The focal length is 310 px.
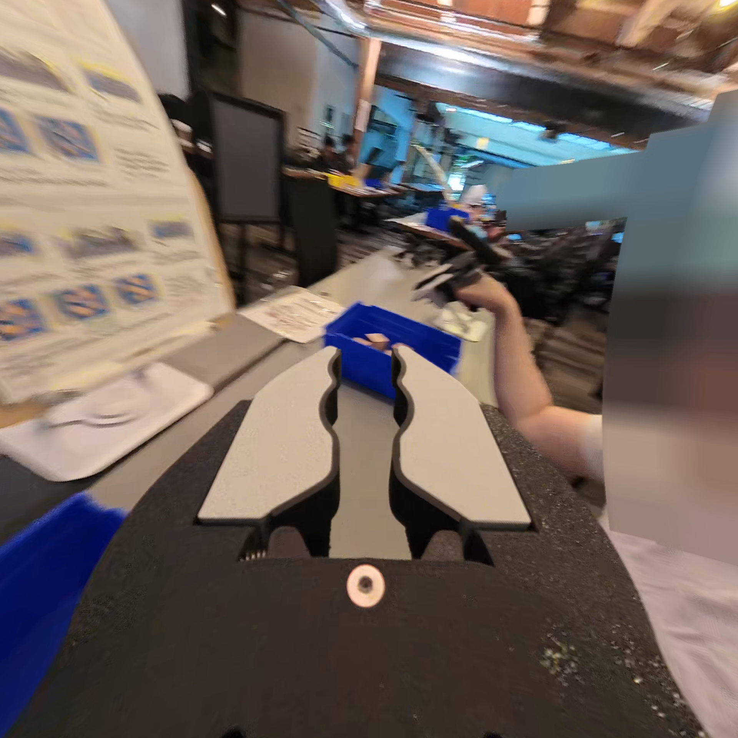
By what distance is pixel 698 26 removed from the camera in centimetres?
364.7

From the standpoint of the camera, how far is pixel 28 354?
0.283 meters

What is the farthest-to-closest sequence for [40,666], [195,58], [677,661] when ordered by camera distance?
[195,58]
[677,661]
[40,666]

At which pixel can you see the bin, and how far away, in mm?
(359, 375), 647 mm

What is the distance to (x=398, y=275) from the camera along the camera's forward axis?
61.18 inches

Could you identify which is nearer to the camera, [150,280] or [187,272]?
[150,280]

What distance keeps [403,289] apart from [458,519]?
1393 mm

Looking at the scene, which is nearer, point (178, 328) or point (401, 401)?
point (401, 401)

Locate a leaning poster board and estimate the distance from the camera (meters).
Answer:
(87, 200), 0.318 meters

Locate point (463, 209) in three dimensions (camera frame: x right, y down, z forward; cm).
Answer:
(83.6, -141.5, 274.4)

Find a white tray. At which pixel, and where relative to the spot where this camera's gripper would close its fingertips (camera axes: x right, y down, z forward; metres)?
[100, 423], offset (-0.375, 0.084, 0.288)

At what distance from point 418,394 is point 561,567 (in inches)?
2.14

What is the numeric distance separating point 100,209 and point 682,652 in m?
0.735

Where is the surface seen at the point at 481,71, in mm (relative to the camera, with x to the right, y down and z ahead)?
(1754, -4621, 4813)

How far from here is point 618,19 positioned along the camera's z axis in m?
3.783

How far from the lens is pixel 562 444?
52.6 centimetres

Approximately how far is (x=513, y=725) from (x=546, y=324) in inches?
168.29

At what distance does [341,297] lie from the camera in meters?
1.143

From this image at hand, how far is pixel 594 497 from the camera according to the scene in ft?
4.904

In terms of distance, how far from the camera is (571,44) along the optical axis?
4.111m
